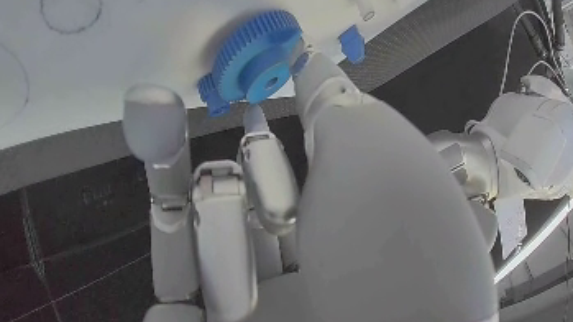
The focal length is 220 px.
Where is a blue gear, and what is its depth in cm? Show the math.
Position in the image: (253, 64)
Opposite edges: (220, 96), (296, 20)
Size in pixels = √((296 - 220)² + (96 - 20)²) = 107 px
Physical size ≈ 6.0 cm
Depth = focal length · physical size / size in pixels = 220 · 6.0 / 107 = 12.3 cm
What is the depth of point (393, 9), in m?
0.195
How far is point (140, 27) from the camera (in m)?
0.072
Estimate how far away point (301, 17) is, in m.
0.141
